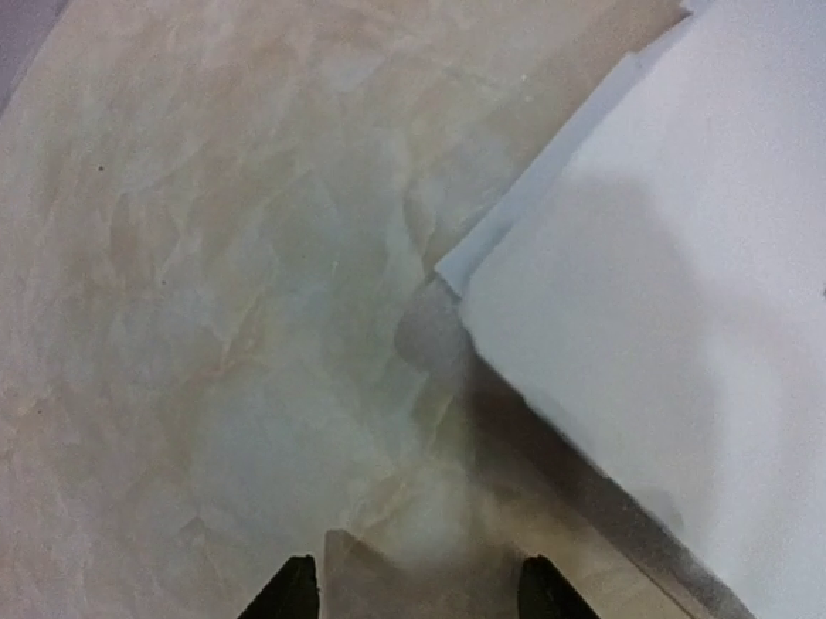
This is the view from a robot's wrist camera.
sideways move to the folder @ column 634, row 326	40 mm to the right.
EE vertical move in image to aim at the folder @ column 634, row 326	Up.
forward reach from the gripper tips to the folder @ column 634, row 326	15 mm.
